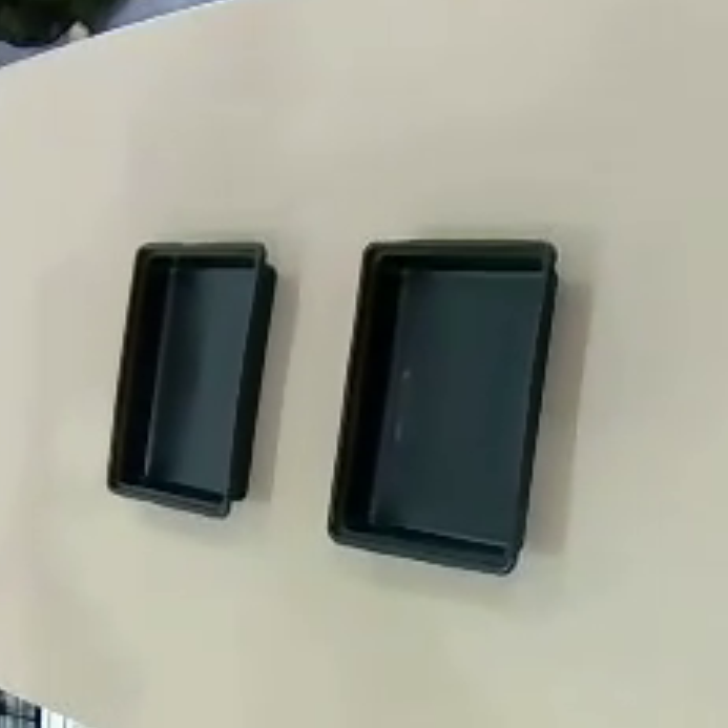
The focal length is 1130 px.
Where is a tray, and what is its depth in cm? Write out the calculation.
Position in the image: (433, 471)
Opposite edges: (422, 560), (463, 245)
Size in the image = sqrt((463 - 422)^2 + (560 - 245)^2) = 318 px
Real size ≈ 19.0 cm
Depth = focal length * real size / size in the image = 1130 * 19.0 / 318 = 67.5 cm
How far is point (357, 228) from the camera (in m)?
0.727
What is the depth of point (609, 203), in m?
0.628
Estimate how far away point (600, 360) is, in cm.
63.2
